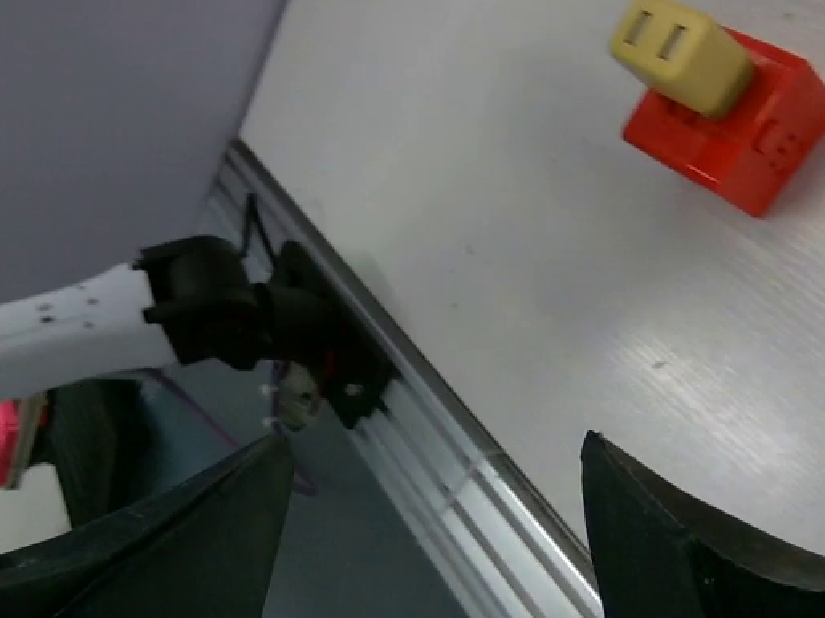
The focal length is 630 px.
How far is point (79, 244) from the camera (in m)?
0.685
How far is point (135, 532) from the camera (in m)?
0.087
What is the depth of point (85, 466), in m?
0.842
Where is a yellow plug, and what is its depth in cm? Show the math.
Pixel: (673, 44)
Opposite edges: (622, 21), (745, 86)
Size in pixels = √((745 - 622)² + (86 - 21)²) = 139 px
True size ≈ 5.6 cm
Depth = focal length × true size / size in pixels = 630 × 5.6 / 139 = 25.4 cm
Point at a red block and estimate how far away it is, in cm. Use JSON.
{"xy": [743, 156], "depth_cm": 26.0}
